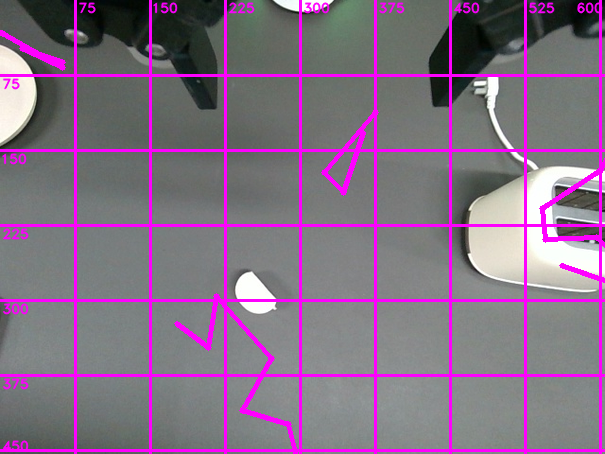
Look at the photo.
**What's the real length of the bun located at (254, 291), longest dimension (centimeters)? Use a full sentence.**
The longest side of the bun located at (254, 291) is approximately 6 cm.

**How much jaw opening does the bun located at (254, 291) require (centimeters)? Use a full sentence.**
Edge to edge, the bun located at (254, 291) spans 5 cm.

